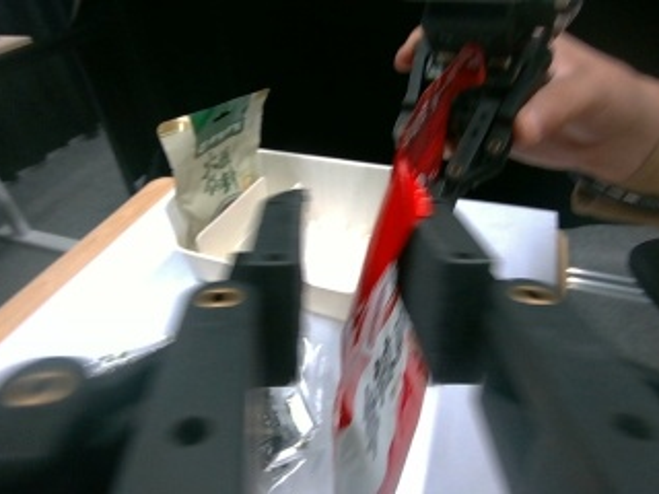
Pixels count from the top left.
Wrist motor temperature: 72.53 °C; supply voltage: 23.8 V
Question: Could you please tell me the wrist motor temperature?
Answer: The wrist motor temperature is 72.53 °C.

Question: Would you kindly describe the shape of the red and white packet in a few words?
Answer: Long, narrow and flat

Question: So which is further, the green-and-beige pouch at <215, 155> or pixel <97, 138>? Format: JSON
Answer: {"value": "pixel <97, 138>"}

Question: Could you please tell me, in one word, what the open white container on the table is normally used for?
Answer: Storage

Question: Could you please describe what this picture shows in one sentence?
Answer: Dark gripper jaws are in front of a red and white packet that hangs from another black gripper near a person's hand, with a white container and a green and beige pouch on the table behind.

Question: What distance separates the white tray at <340, 194> from the camera in cm? Round it. Format: JSON
Answer: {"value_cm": 49}

